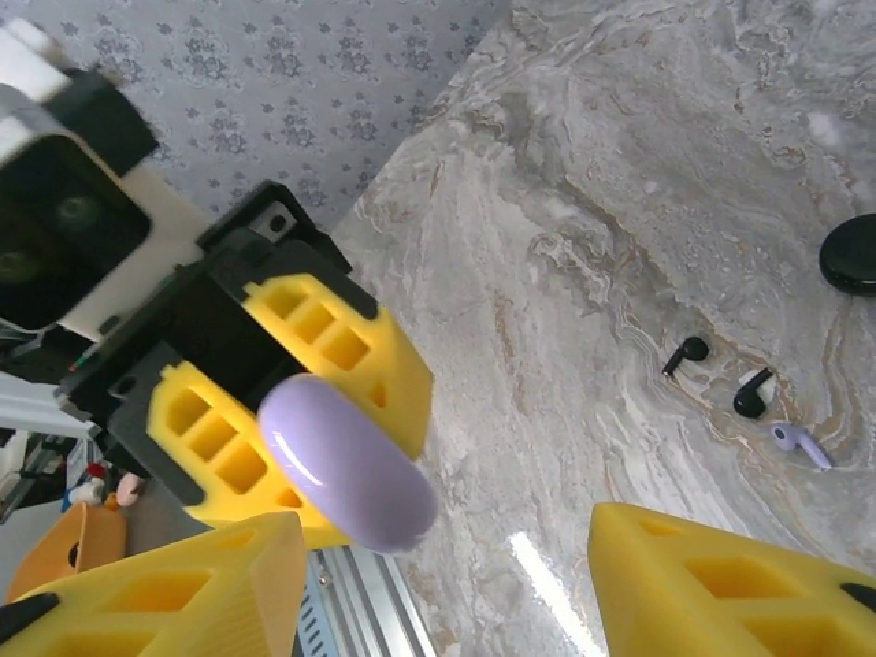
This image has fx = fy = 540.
Taking the lilac earbud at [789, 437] as the reference point, is the lilac disc to the right or to the left in the picture? Left.
Taking the lilac disc as the reference, is the lilac earbud farther or closer from the camera's point of view? Farther.
Can you confirm whether the lilac disc is wider than 4 cm? No.
